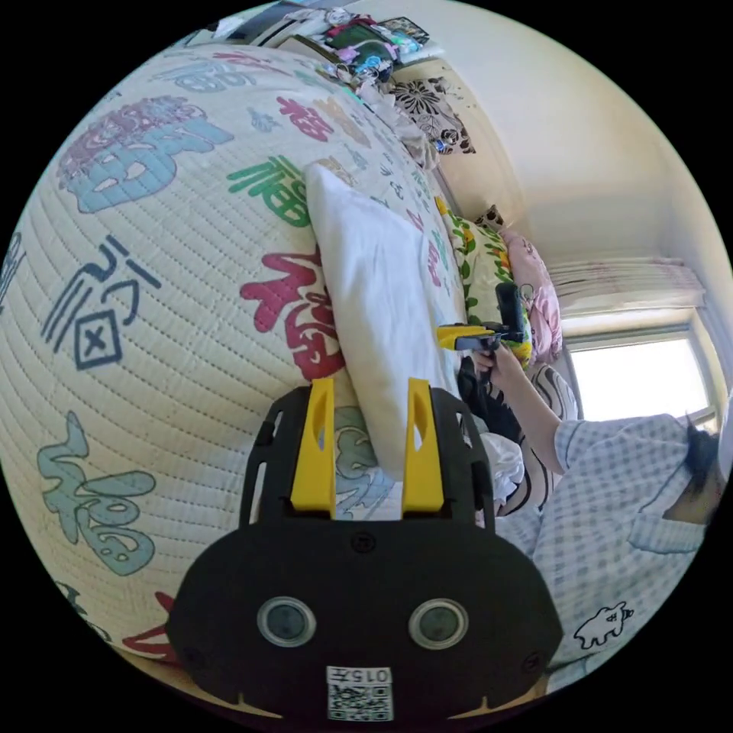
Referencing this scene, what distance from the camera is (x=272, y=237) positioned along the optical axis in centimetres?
15.2

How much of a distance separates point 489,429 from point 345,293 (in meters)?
0.63

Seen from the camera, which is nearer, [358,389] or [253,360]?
[253,360]

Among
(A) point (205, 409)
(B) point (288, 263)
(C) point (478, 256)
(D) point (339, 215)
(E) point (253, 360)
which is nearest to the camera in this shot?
(A) point (205, 409)

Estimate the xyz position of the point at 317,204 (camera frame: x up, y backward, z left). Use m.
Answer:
(0.178, -0.180, 0.057)

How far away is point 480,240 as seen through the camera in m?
0.98

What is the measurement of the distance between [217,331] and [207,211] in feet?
0.33

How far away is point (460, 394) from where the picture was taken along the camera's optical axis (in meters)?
0.58

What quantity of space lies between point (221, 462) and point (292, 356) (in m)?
0.09

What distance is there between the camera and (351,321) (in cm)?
19.6

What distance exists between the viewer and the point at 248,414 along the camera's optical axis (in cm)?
12.7

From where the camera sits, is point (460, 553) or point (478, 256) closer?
point (460, 553)

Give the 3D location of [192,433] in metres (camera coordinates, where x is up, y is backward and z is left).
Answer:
(-0.035, -0.096, 0.105)

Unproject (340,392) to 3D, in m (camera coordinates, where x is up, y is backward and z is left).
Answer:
(-0.018, -0.193, 0.028)

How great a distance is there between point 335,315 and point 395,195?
0.43 m

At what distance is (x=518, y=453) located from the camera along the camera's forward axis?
1.515ft

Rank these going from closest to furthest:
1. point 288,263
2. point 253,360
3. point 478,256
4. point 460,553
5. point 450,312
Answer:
point 460,553 < point 253,360 < point 288,263 < point 450,312 < point 478,256

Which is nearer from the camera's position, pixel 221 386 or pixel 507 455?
pixel 221 386

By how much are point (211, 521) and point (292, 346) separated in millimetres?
139

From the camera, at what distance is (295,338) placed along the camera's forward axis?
0.16 m

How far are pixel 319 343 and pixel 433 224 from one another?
29.11 inches

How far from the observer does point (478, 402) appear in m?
0.59

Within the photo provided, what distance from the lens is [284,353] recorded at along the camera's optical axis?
0.506 feet
